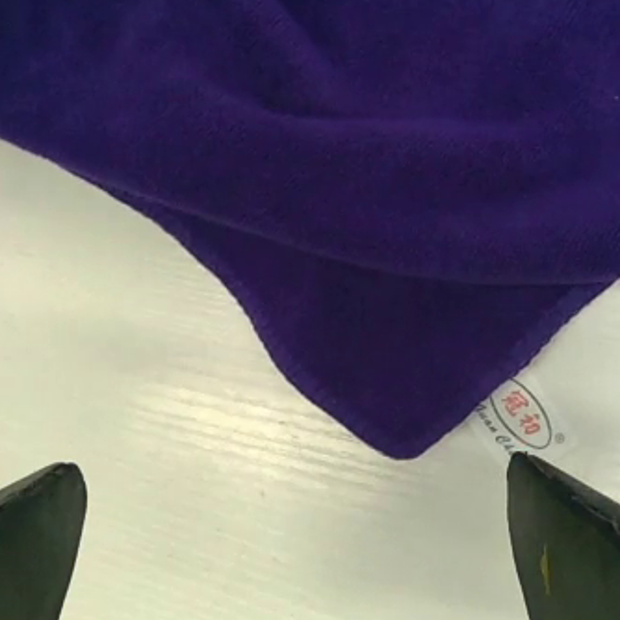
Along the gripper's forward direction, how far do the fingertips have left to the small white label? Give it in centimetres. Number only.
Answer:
4.6
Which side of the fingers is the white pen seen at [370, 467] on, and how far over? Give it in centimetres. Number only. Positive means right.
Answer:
white pen not visible
